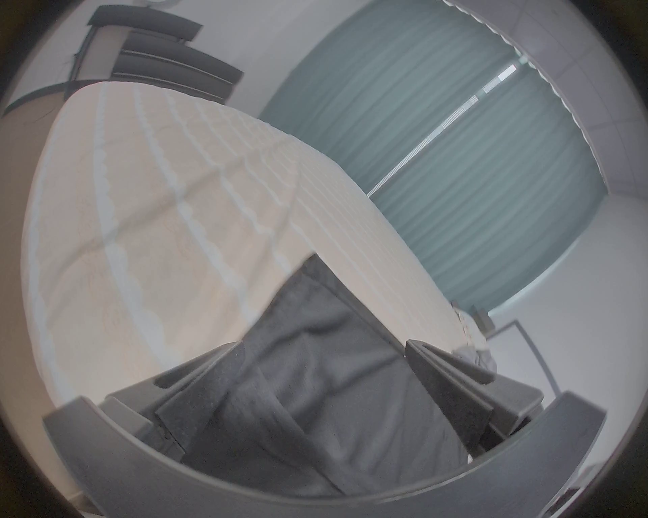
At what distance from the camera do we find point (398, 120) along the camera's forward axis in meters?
1.185

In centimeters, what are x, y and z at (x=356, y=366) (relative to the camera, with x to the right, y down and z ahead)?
(3.7, 11.8, 17.5)

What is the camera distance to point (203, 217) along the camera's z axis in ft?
0.515

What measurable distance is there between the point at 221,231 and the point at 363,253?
318mm

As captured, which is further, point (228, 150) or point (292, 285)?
point (228, 150)

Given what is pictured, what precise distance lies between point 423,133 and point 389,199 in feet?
2.155

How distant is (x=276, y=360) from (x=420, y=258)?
1.695m

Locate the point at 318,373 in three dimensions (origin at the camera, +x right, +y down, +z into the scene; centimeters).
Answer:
(-0.4, 10.0, 13.8)

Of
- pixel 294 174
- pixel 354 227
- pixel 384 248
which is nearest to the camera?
pixel 294 174

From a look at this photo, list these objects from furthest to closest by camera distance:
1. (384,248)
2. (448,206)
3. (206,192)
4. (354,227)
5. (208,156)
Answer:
(448,206), (384,248), (354,227), (208,156), (206,192)

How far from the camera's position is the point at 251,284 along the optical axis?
0.509 feet

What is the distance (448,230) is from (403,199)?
0.484 metres

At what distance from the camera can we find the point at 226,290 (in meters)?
0.134

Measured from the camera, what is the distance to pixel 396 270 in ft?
1.755

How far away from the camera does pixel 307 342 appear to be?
15.4 cm

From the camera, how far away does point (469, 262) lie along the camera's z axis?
133.5 cm

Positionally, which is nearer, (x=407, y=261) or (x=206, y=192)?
(x=206, y=192)

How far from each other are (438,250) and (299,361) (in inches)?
66.55

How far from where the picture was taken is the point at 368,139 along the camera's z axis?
53.38 inches

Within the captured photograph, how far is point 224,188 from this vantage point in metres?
0.204

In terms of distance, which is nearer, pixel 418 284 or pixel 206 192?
pixel 206 192

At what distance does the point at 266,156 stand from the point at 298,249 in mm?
268

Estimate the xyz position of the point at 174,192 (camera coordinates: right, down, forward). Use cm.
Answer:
(-15.4, -6.9, 14.0)
